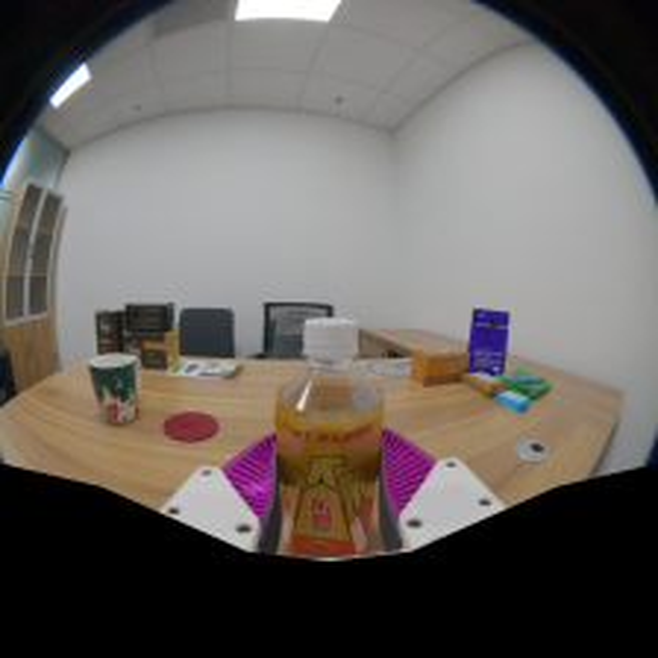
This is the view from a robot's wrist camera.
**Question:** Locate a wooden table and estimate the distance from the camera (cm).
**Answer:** <442, 427>, 37.6 centimeters

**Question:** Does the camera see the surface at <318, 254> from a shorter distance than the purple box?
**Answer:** nope

